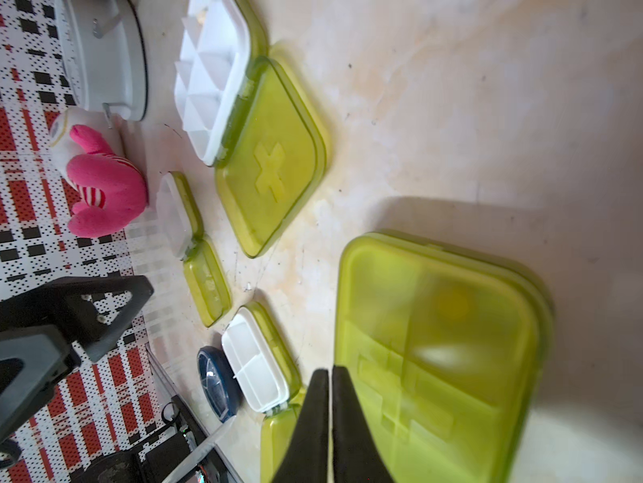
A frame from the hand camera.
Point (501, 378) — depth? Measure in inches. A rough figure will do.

That's 3in.

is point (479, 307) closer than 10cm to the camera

Yes

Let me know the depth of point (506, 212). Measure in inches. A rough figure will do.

Point (506, 212) sits about 3in away.

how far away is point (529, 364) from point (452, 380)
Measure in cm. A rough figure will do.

The distance is about 2cm.

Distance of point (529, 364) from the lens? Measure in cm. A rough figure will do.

Roughly 7cm.

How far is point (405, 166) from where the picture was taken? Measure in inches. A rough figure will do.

That's 4in.

